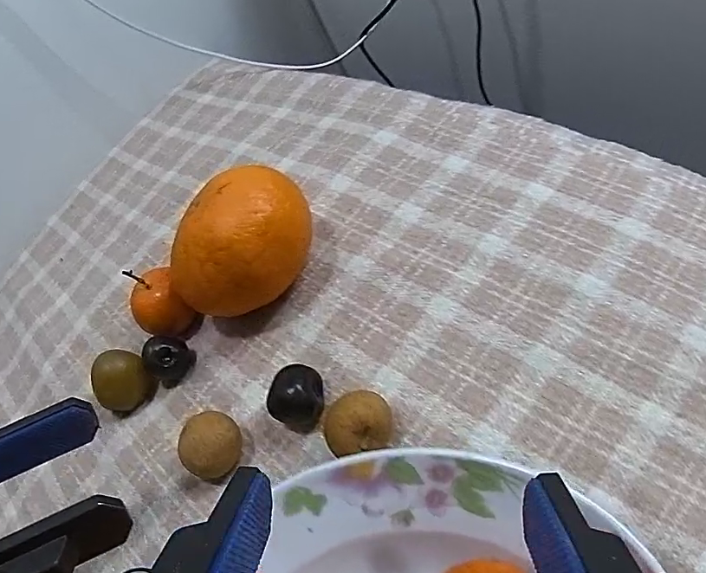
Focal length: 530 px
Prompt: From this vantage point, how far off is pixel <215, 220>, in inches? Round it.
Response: approximately 9 in

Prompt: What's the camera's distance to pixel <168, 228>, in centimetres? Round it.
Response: approximately 33 cm

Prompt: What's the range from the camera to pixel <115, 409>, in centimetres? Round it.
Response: approximately 25 cm

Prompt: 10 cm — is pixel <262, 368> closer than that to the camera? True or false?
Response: false

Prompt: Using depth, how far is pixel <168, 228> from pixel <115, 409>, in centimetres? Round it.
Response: approximately 13 cm

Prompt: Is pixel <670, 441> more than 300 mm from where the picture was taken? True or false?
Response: false

